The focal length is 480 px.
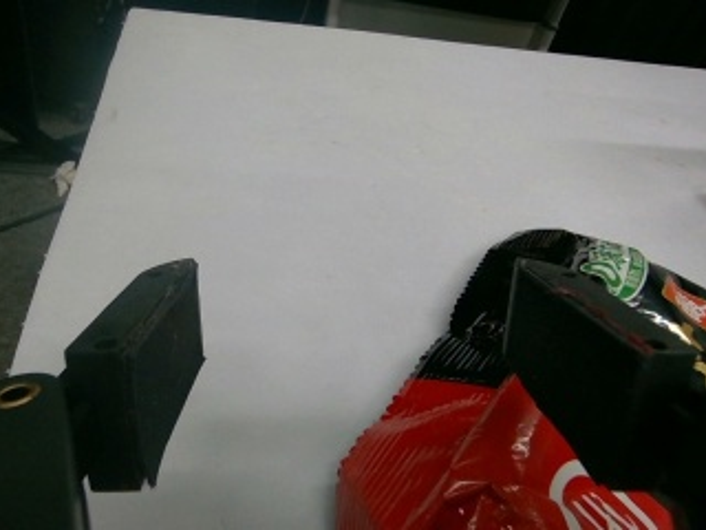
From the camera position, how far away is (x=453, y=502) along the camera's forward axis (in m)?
0.092

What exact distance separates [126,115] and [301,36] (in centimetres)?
17.2

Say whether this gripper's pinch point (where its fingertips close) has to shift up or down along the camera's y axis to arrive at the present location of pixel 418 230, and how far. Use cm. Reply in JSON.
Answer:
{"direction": "up", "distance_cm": 2.2}

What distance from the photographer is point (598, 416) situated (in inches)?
2.94

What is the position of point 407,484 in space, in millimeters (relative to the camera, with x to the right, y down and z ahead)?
(11, 45, 99)

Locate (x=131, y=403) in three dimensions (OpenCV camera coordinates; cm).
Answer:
(-3.0, 1.9, 6.3)

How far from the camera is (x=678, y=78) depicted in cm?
45.9

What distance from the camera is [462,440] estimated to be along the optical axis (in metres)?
0.104

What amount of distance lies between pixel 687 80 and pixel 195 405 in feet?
1.703

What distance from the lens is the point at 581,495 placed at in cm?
10.0

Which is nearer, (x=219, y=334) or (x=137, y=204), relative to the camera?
(x=219, y=334)

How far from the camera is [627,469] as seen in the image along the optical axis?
0.072 m

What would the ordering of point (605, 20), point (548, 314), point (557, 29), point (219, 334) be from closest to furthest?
1. point (548, 314)
2. point (219, 334)
3. point (605, 20)
4. point (557, 29)

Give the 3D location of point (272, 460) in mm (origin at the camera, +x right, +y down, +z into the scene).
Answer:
(-21, 51, 124)

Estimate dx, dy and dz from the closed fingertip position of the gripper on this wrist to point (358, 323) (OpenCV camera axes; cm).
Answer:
(0.2, 1.2, 5.1)

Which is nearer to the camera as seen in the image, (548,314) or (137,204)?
(548,314)

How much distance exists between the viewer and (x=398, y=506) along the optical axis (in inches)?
3.75

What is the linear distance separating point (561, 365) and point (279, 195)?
14.9 centimetres

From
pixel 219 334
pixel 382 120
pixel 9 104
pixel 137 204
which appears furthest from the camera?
pixel 9 104

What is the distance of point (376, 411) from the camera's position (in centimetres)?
14.1

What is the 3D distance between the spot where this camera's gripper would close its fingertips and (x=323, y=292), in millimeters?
58

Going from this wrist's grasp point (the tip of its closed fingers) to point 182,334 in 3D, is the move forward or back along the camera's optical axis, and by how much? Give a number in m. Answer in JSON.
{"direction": "back", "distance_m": 0.032}

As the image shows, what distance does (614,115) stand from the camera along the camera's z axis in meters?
0.355

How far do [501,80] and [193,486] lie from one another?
0.348 m

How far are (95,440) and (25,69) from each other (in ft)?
4.218

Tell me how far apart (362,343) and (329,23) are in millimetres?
1619

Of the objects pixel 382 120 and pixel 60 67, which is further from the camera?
pixel 60 67
